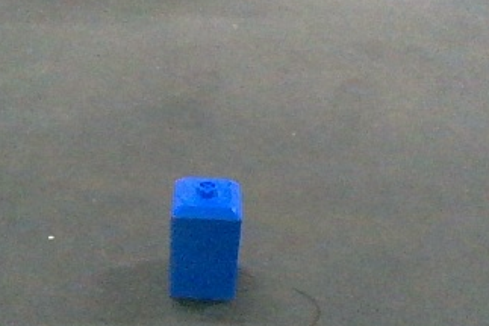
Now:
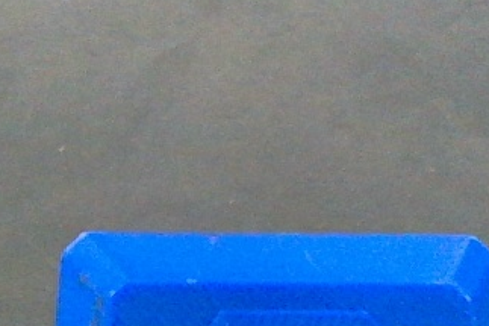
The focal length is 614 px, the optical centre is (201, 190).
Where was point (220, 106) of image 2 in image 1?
[420, 124]
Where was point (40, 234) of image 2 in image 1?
[305, 191]
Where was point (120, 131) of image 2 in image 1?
[338, 129]
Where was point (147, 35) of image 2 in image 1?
[325, 64]
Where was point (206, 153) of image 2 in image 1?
[426, 155]
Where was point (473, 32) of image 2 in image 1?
out of view
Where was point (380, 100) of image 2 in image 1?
out of view
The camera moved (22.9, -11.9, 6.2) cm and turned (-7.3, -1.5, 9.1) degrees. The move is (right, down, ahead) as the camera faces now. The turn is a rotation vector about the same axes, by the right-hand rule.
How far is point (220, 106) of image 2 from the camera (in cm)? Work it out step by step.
In image 1: (420, 124)
Lens distortion: small
With the camera's turn undone = (420, 124) rotated by (7.3, 1.5, -9.1) degrees = (424, 6)
Shift in x = 424 - 220 = 204 px
Pixels from centre = 424 - 201 = 223 px
Depth = (focal length · move right - pixels from centre · move ahead) / shift = (614 · 22.9 - 223 · 6.2) / 204 = (14060.6 - 1382.6) / 204 = 12678 / 204 = 62.1 cm
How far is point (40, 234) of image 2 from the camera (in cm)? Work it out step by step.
In image 1: (305, 191)
Lens distortion: small
With the camera's turn undone = (305, 191) rotated by (7.3, 1.5, -9.1) degrees = (315, 94)
Shift in x = 315 - 40 = 275 px
Pixels from centre = 315 - 201 = 114 px
Depth = (focal length · move right - pixels from centre · move ahead) / shift = (614 · 22.9 - 114 · 6.2) / 275 = (14060.6 - 706.8) / 275 = 13353.8 / 275 = 48.6 cm
